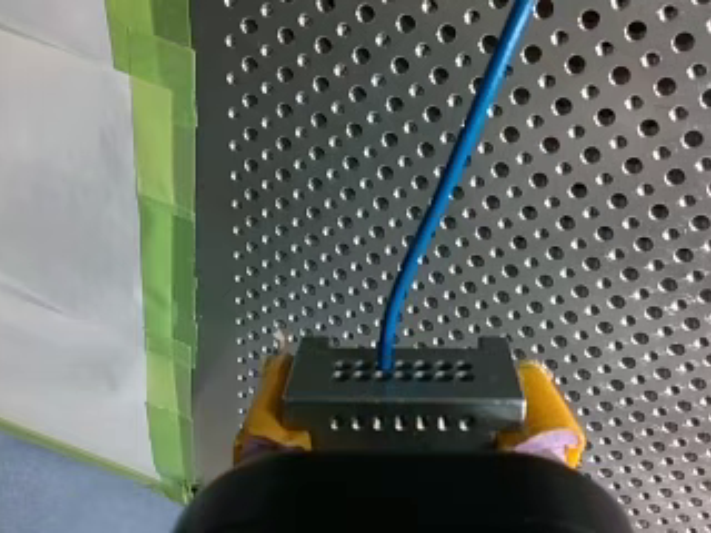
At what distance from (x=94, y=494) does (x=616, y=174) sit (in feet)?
2.111

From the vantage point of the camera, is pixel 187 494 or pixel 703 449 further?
pixel 187 494

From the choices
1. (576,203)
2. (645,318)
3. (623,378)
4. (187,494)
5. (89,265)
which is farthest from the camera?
(187,494)

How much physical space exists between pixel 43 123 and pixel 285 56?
18.7 centimetres

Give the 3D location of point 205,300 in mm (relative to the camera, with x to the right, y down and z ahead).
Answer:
(-107, 25, 483)

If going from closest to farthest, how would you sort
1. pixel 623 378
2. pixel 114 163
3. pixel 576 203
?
pixel 576 203, pixel 623 378, pixel 114 163

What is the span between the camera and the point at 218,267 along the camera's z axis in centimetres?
45.8

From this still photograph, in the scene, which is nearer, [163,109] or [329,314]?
[163,109]

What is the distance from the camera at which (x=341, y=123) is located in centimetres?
35.9

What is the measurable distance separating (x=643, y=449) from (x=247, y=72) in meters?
0.334

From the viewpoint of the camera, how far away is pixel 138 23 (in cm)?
36.9

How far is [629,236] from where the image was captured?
33.9 centimetres

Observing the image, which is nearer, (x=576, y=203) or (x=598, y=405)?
(x=576, y=203)

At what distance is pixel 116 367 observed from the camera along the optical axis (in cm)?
57.6

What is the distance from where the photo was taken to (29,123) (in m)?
0.446

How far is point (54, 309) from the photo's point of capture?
1.857ft

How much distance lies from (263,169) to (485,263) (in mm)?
140

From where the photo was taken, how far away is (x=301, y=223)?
1.358ft

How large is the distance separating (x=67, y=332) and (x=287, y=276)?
244mm

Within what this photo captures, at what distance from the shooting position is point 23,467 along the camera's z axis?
0.744 meters

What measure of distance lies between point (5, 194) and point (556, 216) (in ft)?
1.285

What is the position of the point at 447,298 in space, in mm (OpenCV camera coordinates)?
(56, 20, 405)

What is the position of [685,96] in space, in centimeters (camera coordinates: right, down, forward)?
(14.6, -7.5, 29.1)
